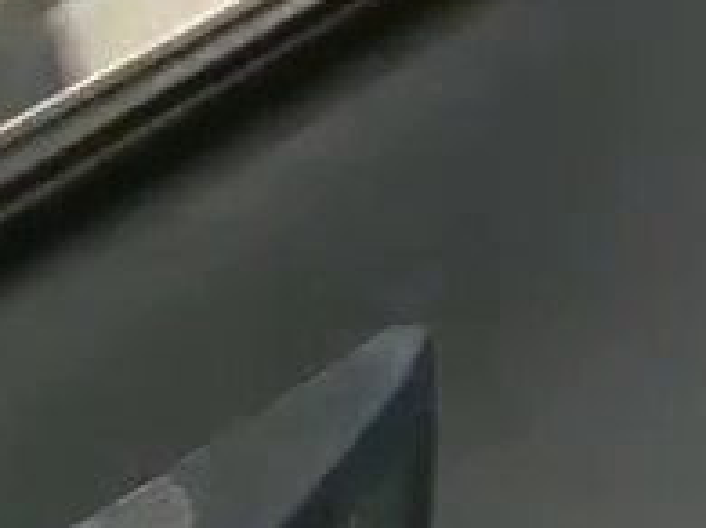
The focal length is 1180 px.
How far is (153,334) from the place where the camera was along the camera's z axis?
31.7 cm

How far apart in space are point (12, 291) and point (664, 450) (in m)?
0.179

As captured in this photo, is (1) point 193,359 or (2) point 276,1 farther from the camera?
(2) point 276,1

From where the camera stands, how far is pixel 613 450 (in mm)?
271

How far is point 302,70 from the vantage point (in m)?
0.382

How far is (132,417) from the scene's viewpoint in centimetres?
30.1

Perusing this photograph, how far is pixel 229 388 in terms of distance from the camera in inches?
11.89

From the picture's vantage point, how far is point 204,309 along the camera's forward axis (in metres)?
0.321

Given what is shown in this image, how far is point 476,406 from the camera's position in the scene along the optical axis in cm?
28.5

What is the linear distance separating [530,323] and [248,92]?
127 mm

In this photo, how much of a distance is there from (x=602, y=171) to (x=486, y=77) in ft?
0.188

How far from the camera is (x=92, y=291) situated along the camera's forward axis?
13.07 inches

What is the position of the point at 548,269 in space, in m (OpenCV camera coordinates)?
(0.053, 0.002, 0.311)

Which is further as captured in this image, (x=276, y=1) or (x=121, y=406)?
(x=276, y=1)

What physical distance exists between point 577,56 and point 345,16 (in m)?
0.077

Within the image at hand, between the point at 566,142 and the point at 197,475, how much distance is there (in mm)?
278

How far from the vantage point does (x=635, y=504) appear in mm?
260

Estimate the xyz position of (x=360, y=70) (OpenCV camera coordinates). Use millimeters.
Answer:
(3, -62, 379)

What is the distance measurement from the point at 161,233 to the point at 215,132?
42 millimetres

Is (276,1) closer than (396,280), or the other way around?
(396,280)

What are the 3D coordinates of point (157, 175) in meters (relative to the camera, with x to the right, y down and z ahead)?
(-0.056, -0.027, 0.359)
